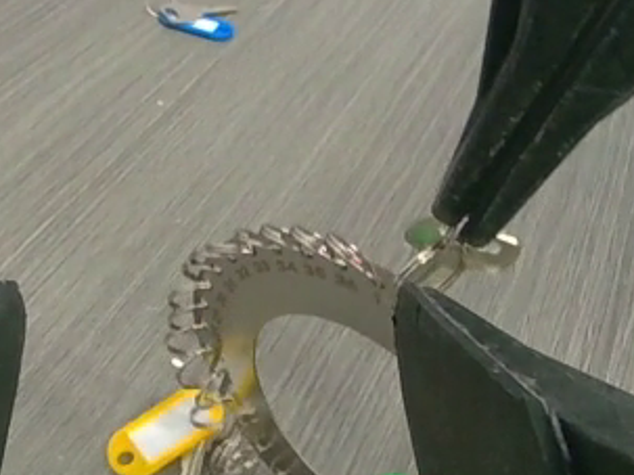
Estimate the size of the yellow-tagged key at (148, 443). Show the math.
Physical size ≈ 3.4 cm
Edge pixels: (112, 468), (191, 416)
Size in the image = √((191 - 112)² + (468 - 416)²) = 95 px
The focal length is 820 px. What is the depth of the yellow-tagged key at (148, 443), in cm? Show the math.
Depth = focal length × physical size / size in the image = 820 × 3.4 / 95 = 29.3 cm
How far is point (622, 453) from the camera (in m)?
0.071
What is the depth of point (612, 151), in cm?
47.8
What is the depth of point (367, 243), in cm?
39.8
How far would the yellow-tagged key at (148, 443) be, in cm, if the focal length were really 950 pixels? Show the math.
Depth = focal length × physical size / size in the image = 950 × 3.4 / 95 = 34.0 cm
